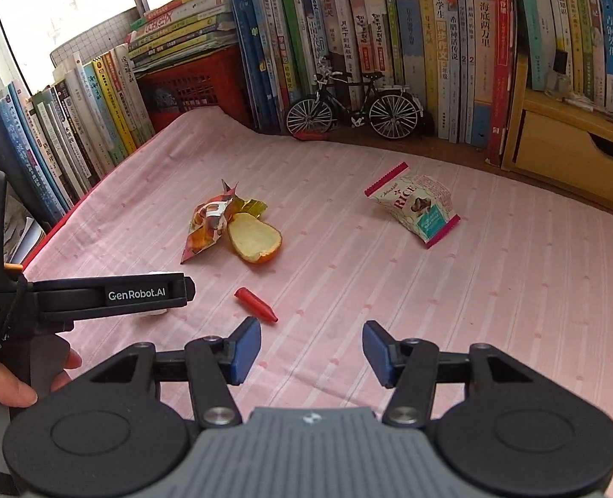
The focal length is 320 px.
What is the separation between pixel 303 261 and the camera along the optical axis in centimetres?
26.9

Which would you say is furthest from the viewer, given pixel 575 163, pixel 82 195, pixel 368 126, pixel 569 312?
pixel 82 195

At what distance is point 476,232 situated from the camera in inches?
9.99

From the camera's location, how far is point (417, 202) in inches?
10.23

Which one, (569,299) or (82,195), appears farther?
(82,195)

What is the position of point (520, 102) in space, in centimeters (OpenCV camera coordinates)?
(21.6, -15.0, 24.4)

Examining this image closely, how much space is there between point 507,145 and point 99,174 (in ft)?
1.97

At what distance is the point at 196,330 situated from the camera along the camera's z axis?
9.52 inches

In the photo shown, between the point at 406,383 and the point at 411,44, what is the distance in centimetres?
37.5

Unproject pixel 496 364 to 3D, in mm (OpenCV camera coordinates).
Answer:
(52, 32, 72)

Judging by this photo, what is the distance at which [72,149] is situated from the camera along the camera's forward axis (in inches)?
15.14

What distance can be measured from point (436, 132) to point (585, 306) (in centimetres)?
27.8

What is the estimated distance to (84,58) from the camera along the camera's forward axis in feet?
1.53

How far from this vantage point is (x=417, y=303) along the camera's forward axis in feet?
0.73

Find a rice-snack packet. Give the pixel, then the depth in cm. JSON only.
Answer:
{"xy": [414, 209], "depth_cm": 26.3}

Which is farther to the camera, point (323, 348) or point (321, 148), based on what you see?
point (321, 148)

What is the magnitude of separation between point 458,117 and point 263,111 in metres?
0.27

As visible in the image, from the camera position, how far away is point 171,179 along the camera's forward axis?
41.0 centimetres

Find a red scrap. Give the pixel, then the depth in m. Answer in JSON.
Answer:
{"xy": [255, 305], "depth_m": 0.238}
